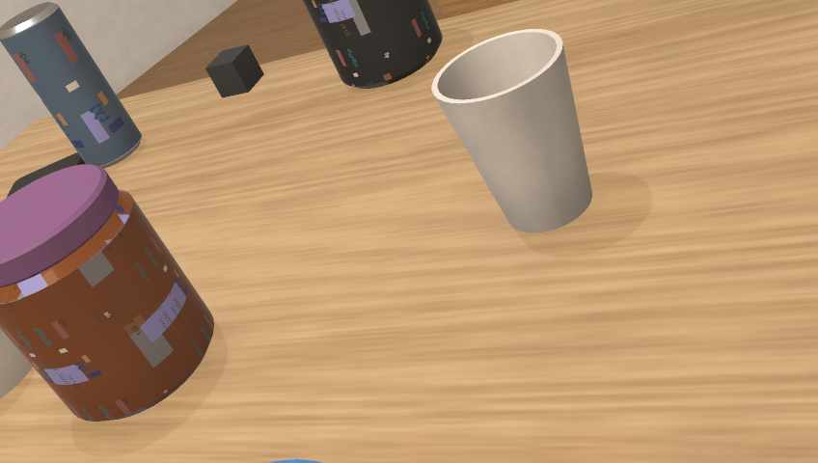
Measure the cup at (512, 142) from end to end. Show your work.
True size ≈ 9.8 cm
Endpoints: (491, 38), (530, 231)
Size in pixels = √((530 - 491)² + (231 - 38)²) = 197 px
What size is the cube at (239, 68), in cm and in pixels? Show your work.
True size ≈ 4.1 cm
Endpoints: (214, 82), (255, 60)
Size in pixels = √((255 - 214)² + (82 - 60)²) = 47 px
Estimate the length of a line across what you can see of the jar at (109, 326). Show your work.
True size ≈ 13.2 cm
Endpoints: (17, 190), (160, 401)
Size in pixels = √((160 - 17)² + (401 - 190)²) = 255 px
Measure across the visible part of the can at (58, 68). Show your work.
True size ≈ 13.7 cm
Endpoints: (22, 12), (118, 161)
Size in pixels = √((118 - 22)² + (161 - 12)²) = 177 px
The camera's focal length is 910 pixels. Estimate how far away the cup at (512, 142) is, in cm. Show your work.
Depth = focal length · true size / size in pixels = 910 · 9.8 / 197 = 45.3 cm
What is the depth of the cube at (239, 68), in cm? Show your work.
Depth = focal length · true size / size in pixels = 910 · 4.1 / 47 = 79.4 cm
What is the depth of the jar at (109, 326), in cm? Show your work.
Depth = focal length · true size / size in pixels = 910 · 13.2 / 255 = 47.1 cm
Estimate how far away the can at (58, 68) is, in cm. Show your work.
Depth = focal length · true size / size in pixels = 910 · 13.7 / 177 = 70.4 cm
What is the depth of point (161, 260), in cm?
46.2
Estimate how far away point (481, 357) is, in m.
0.401
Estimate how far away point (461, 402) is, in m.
0.384
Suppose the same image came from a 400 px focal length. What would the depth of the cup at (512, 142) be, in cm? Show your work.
Depth = focal length · true size / size in pixels = 400 · 9.8 / 197 = 19.9 cm
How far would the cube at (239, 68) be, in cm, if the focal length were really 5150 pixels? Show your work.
Depth = focal length · true size / size in pixels = 5150 · 4.1 / 47 = 449.3 cm
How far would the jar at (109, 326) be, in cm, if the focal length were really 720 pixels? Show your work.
Depth = focal length · true size / size in pixels = 720 · 13.2 / 255 = 37.3 cm
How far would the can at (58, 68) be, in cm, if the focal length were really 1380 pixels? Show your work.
Depth = focal length · true size / size in pixels = 1380 · 13.7 / 177 = 106.8 cm
